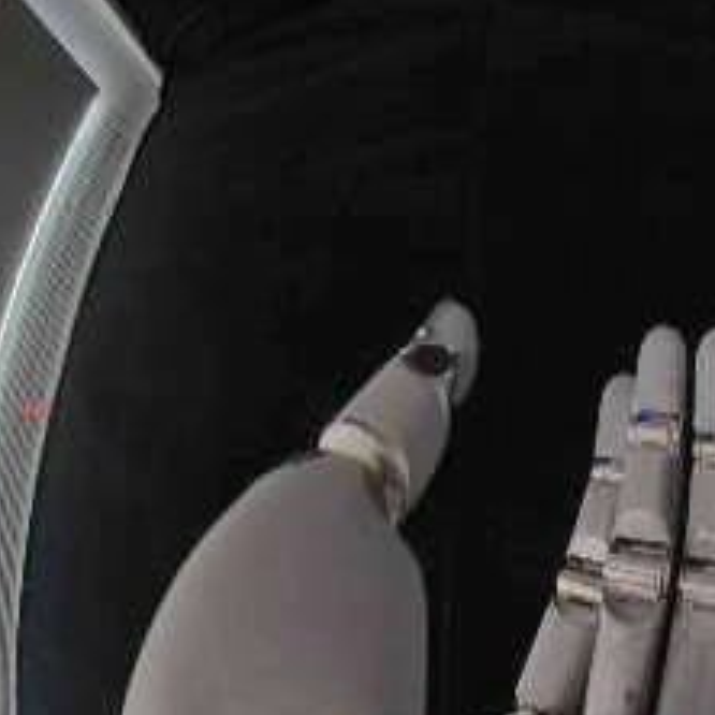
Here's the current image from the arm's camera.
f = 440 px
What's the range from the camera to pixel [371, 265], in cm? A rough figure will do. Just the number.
64
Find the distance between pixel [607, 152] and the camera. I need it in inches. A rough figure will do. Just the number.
19
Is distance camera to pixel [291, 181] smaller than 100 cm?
yes
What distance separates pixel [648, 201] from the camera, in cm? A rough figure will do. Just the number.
43
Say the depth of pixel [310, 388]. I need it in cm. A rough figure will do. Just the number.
63
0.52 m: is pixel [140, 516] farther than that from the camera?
yes
